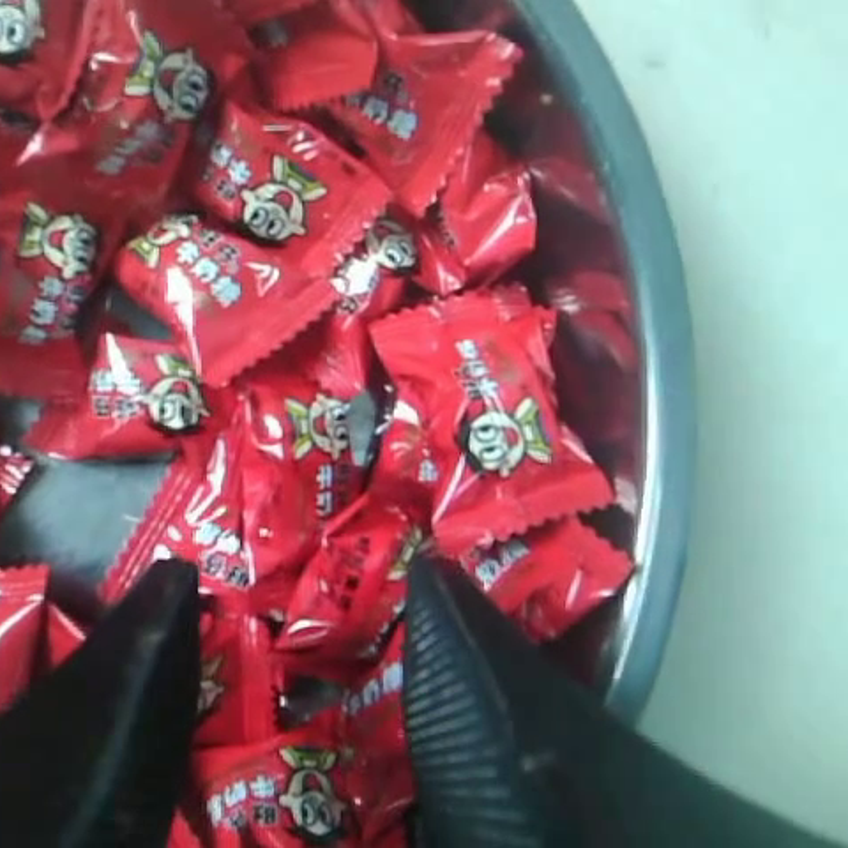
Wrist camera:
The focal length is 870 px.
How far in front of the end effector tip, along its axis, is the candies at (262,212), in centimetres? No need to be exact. 5 centimetres
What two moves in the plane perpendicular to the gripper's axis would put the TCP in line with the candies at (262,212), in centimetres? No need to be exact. Left 1 centimetre, up 5 centimetres
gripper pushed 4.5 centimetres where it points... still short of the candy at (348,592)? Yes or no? No
